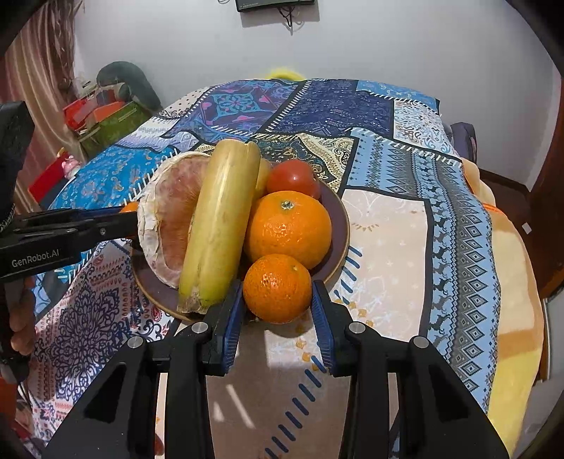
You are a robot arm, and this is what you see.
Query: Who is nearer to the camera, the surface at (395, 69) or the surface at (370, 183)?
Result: The surface at (370, 183).
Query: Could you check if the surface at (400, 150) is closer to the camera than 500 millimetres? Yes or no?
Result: Yes.
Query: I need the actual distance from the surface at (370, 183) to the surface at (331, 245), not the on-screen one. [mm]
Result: 112 millimetres.
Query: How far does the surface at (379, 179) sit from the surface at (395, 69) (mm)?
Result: 1120 millimetres.
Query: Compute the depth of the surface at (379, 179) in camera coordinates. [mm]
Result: 225 millimetres.
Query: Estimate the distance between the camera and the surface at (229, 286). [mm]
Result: 117 millimetres.
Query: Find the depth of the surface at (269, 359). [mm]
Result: 122 millimetres.
